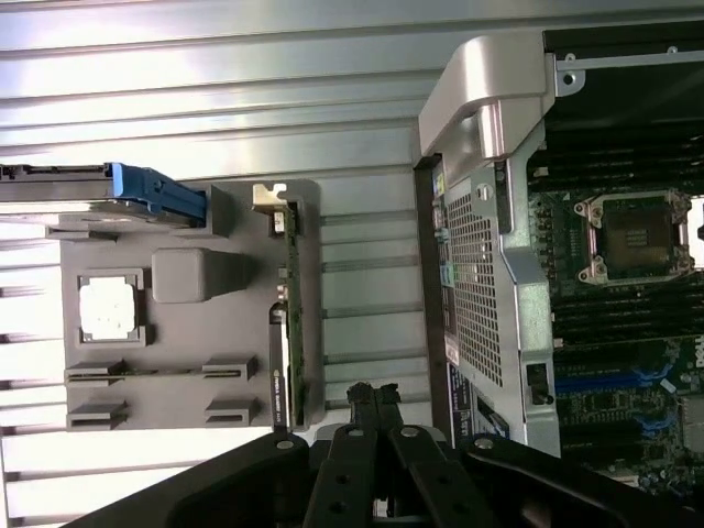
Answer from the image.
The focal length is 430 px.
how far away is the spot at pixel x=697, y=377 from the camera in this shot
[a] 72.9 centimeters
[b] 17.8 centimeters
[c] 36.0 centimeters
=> [c] 36.0 centimeters
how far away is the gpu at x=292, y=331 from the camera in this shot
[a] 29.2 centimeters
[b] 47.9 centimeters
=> [a] 29.2 centimeters
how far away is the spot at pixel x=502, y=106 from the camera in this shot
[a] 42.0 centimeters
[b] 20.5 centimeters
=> [b] 20.5 centimeters
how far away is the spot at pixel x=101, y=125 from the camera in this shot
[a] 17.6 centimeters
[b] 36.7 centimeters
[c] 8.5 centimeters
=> [b] 36.7 centimeters
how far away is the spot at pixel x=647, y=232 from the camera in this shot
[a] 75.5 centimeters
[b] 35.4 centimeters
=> [b] 35.4 centimeters
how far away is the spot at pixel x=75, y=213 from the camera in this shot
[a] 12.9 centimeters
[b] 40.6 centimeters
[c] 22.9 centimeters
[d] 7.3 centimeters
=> [c] 22.9 centimeters
